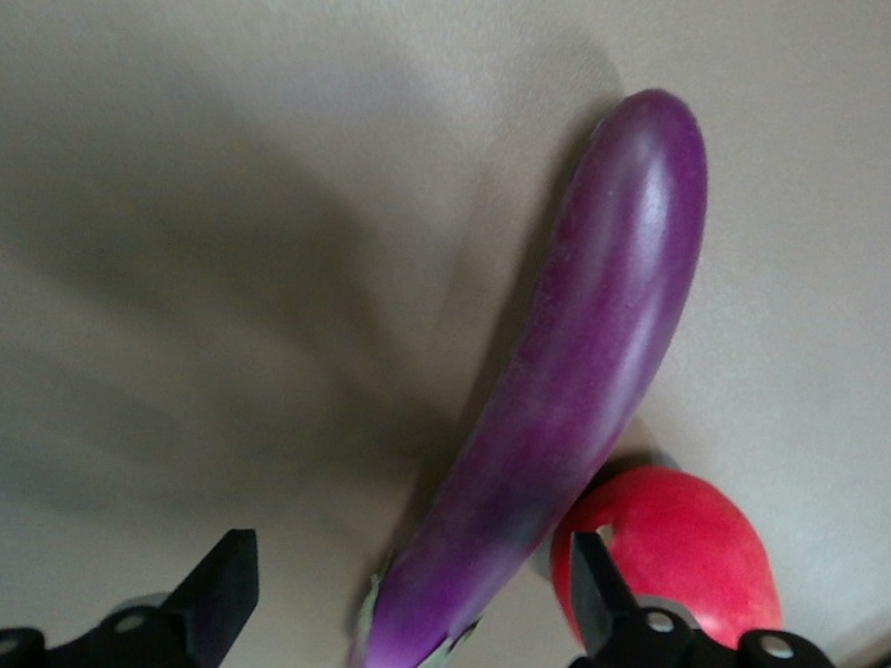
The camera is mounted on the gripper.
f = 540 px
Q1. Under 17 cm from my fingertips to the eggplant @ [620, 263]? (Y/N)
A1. Y.

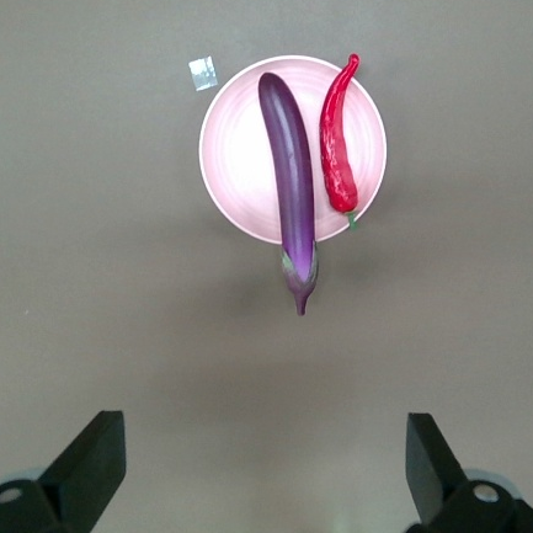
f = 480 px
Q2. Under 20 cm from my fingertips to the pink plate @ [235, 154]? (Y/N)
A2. N.

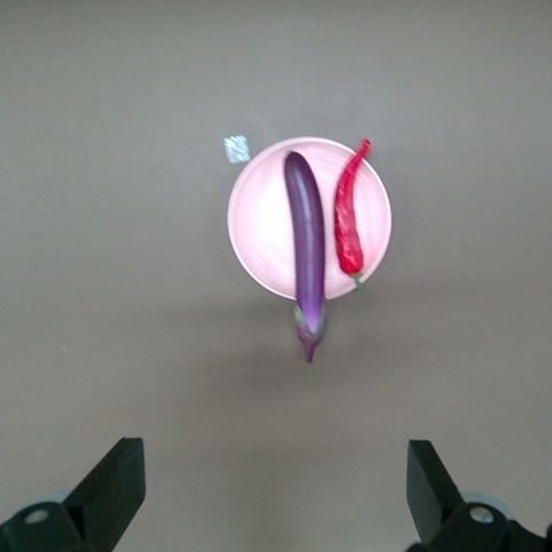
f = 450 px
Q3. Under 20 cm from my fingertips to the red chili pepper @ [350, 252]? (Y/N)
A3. N.

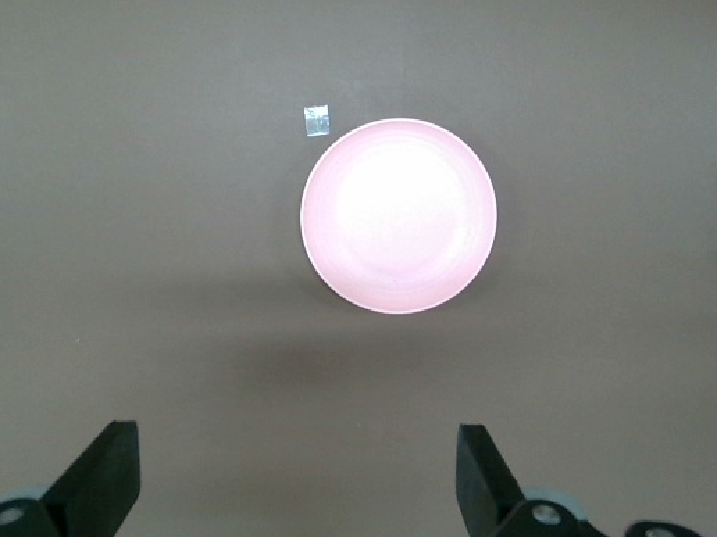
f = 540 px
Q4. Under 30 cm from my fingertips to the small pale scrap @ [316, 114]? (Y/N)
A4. N.

